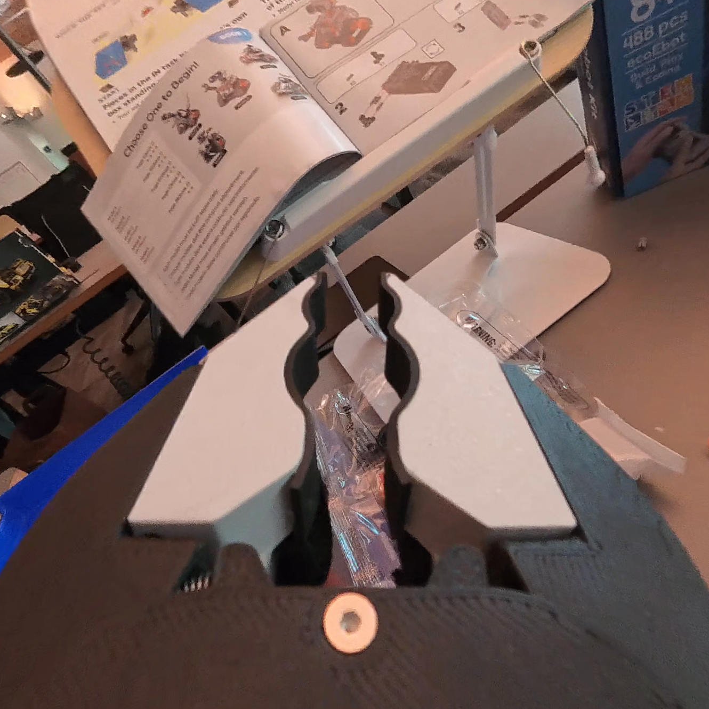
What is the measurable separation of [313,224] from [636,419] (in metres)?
0.23

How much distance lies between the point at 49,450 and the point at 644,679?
2252 mm

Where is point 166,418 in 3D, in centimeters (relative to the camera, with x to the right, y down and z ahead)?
(-3.5, 1.1, 8.2)

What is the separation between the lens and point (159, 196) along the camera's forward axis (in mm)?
264

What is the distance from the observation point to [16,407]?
2505mm

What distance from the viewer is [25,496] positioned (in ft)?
1.21

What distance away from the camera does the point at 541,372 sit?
0.28 meters

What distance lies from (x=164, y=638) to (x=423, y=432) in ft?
0.16

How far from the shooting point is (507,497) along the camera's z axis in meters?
0.07

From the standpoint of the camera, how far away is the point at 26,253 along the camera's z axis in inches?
57.77

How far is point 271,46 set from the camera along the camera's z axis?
10.80 inches

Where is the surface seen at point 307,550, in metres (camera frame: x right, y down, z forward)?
(-0.028, 0.118, 0.272)

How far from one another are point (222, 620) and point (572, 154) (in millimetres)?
565

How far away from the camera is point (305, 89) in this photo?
0.862 ft

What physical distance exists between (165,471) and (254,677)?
35mm

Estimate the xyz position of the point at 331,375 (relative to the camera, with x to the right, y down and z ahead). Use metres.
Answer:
(-0.023, 0.017, 0.426)

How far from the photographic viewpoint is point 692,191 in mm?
350
